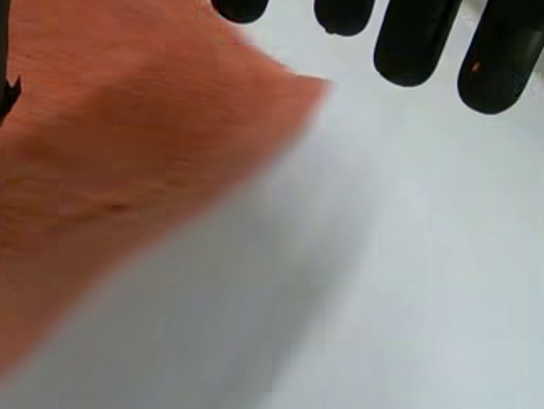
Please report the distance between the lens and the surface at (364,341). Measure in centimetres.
22.4 cm
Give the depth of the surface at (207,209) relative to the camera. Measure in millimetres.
216 mm
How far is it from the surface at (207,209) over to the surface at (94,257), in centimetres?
4.8 cm
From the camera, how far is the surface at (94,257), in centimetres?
17.8 cm
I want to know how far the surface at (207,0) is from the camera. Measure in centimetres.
29.4 cm
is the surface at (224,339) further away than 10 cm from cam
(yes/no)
yes
